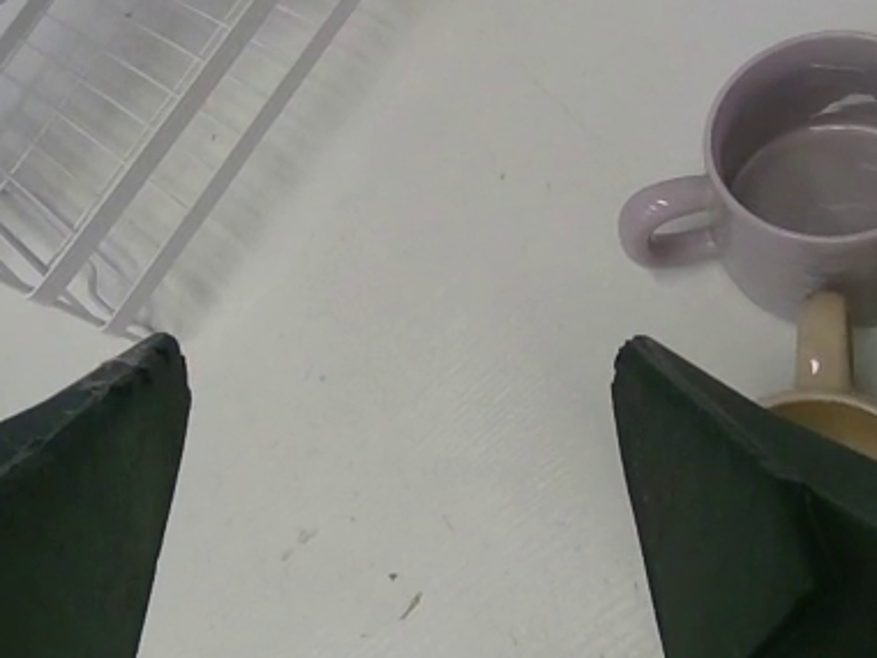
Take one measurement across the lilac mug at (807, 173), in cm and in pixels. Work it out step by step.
Physical size ≈ 11.6 cm
Edge pixels: (759, 303), (859, 35)
Apparent size = sqrt((859 - 759)^2 + (303 - 35)^2) = 286 px
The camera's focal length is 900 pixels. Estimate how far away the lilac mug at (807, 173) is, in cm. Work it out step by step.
Depth = focal length * physical size / apparent size = 900 * 11.6 / 286 = 36.5 cm
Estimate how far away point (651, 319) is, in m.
0.42
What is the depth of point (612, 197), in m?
0.45
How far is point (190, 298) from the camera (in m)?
0.54
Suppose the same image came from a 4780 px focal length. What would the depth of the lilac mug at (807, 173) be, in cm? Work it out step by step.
Depth = focal length * physical size / apparent size = 4780 * 11.6 / 286 = 193.9 cm
